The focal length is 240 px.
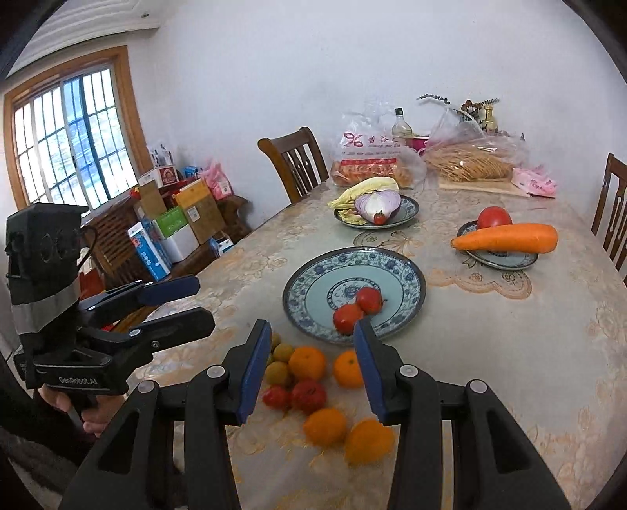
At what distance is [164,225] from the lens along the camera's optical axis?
1405mm

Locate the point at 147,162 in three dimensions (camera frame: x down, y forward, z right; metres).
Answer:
(-0.884, 1.593, -1.461)

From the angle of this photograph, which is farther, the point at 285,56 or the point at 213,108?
the point at 213,108

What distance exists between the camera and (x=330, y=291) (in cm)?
31.2

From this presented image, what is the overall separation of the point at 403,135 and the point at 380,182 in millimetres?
469

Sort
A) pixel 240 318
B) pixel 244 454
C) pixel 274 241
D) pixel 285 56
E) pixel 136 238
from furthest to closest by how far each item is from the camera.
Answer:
pixel 136 238 > pixel 285 56 > pixel 274 241 > pixel 240 318 > pixel 244 454

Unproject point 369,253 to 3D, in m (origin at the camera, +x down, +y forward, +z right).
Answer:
(-0.015, 0.349, 0.081)

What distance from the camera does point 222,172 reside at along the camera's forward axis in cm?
169.9

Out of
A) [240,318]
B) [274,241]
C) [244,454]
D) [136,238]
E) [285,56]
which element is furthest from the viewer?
[136,238]

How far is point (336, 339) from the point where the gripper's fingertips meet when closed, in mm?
116

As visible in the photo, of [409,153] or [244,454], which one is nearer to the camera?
[244,454]

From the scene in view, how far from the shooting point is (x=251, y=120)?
4.423ft

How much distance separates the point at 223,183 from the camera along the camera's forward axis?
1.73 m

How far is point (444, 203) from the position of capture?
478 millimetres

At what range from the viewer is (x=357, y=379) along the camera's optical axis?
184 millimetres

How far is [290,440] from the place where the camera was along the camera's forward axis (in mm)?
164

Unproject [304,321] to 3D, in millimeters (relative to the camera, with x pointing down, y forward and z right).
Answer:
(66, 269, -12)

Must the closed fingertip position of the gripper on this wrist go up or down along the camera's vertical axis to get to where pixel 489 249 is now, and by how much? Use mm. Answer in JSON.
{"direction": "up", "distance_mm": 56}

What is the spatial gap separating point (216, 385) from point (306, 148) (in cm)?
119.0

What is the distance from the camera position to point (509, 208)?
407 millimetres

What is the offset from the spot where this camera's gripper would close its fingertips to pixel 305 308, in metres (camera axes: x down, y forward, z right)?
(0.019, 0.162, -0.012)

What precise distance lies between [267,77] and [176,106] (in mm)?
982

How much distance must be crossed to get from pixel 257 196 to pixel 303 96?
814 mm

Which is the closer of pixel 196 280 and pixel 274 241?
pixel 196 280

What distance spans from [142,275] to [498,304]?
6.464 ft

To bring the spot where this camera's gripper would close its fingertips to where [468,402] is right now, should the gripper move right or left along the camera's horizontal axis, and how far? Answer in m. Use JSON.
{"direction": "right", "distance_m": 0.049}

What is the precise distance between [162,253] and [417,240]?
154.9 cm
